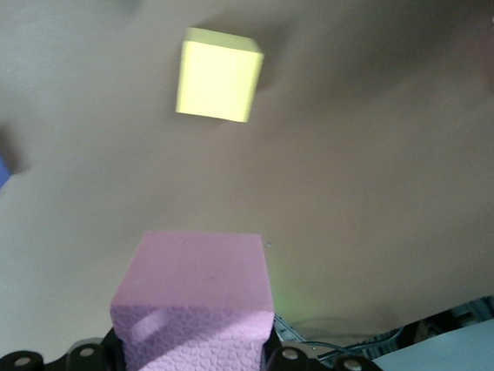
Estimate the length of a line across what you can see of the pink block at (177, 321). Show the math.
Real span ≈ 5.9 cm
Endpoints: (112, 321), (272, 321)
Apparent span = 272 − 112 = 160 px
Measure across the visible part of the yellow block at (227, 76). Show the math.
Real span ≈ 6.5 cm
Endpoints: (180, 69), (257, 81)
Apparent span = √((257 − 180)² + (81 − 69)²) = 78 px
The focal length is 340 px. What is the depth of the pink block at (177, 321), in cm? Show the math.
Depth = focal length × real span / apparent span = 340 × 5.9 / 160 = 12.5 cm
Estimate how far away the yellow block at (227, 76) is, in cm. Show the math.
Depth = focal length × real span / apparent span = 340 × 6.5 / 78 = 28.3 cm
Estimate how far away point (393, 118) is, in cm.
37.3
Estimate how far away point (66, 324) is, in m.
0.60
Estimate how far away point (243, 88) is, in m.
0.28
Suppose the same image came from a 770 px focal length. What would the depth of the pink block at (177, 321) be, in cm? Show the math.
Depth = focal length × real span / apparent span = 770 × 5.9 / 160 = 28.4 cm
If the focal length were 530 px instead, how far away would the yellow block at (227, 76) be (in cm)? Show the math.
Depth = focal length × real span / apparent span = 530 × 6.5 / 78 = 44.2 cm
